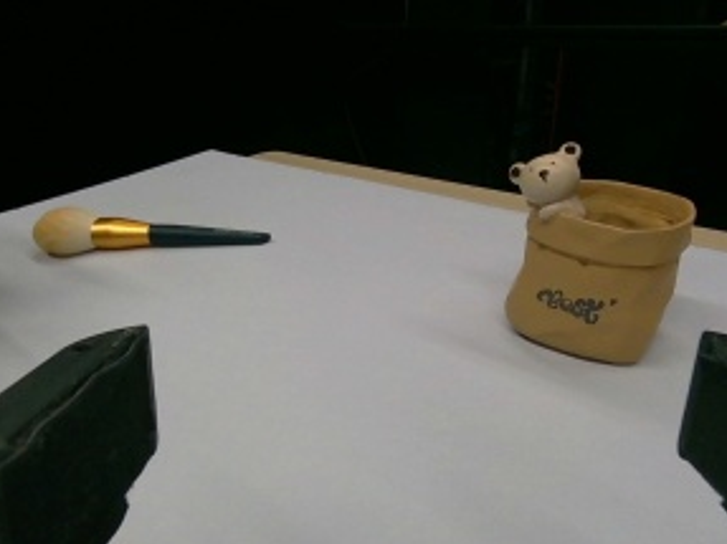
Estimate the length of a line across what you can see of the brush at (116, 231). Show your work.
Real span ≈ 17.0 cm
Edge pixels: (34, 231), (252, 231)
Span in pixels = 252 − 34 = 218 px
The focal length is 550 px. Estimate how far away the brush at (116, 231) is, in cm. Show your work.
Distance = focal length × real span ÷ span in pixels = 550 × 17.0 ÷ 218 = 42.9 cm
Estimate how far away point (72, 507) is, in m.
0.068
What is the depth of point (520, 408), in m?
0.263
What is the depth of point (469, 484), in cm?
22.5
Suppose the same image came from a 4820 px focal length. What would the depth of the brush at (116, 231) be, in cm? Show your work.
Distance = focal length × real span ÷ span in pixels = 4820 × 17.0 ÷ 218 = 375.9 cm
